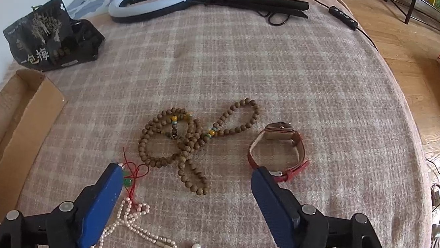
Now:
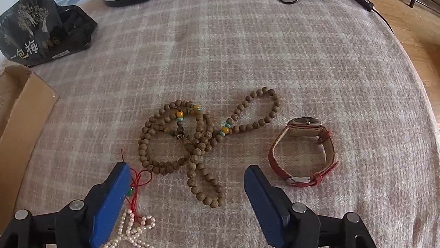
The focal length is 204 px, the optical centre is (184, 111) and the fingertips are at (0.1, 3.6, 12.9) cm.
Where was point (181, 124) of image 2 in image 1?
[175, 126]
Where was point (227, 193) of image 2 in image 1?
[211, 185]
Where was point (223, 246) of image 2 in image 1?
[207, 231]
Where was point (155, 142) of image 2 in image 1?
[152, 142]
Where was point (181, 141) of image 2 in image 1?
[175, 141]
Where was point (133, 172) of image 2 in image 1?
[132, 166]
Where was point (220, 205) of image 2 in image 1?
[205, 194]
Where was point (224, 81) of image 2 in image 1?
[214, 93]
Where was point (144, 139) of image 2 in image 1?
[143, 139]
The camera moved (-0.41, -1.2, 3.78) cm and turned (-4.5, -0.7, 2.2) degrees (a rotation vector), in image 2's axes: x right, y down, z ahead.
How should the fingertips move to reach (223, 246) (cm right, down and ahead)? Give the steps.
In image 1: (207, 231)
Lens distortion: too large to triangulate
Depth ≈ 13.7 cm
Right of the camera ≈ 3.2 cm
Down from the camera ≈ 11.0 cm
Offset = (right, down, depth) - fingertips = (3.2, 11.0, 13.7) - (0.1, 3.6, 12.9) = (3.1, 7.4, 0.8) cm
Between the fingers? no
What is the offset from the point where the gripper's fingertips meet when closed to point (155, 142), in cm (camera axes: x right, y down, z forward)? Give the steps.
In image 1: (152, 142)
Lens distortion: small
Corrected for the turn = (152, 142) rotated by (4.5, 0.7, -2.2) degrees = (156, 127)
Disparity in y = 127 - 142 = -15 px
Pixels from centre = 127 - 111 = 16 px
Depth = (focal length × move down - pixels from centre × move ahead) / disparity = (204 × (-1.2) - 16 × 3.78) / (-15) = (-244.8 - 60.48) / (-15) = -305.28 / (-15) = 20.4 cm
Right of the camera = (x - centre x) × depth / focal length = (155 - 184) × 20.4 / 204 = -2.9 cm
Down from the camera = (y - centre y) × depth / focal length = (142 - 111) × 20.4 / 204 = 3.1 cm
Offset = (right, down, depth) - fingertips = (-2.9, 3.1, 20.4) - (0.1, 3.6, 12.9) = (-3.0, -0.5, 7.5) cm
Between the fingers? no
